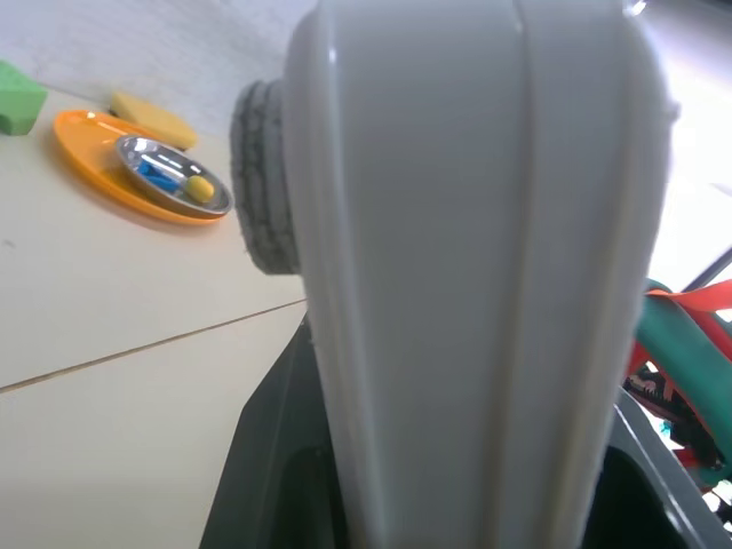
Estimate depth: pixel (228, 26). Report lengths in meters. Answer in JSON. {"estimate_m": 0.694}
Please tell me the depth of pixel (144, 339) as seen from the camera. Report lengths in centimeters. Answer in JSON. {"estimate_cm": 32.0}
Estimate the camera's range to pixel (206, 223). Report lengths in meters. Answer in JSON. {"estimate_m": 0.497}
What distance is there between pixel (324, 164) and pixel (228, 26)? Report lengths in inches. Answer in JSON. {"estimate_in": 30.3}
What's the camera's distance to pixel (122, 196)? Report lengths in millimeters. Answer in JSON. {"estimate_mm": 425}
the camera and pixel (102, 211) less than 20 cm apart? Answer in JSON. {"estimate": false}
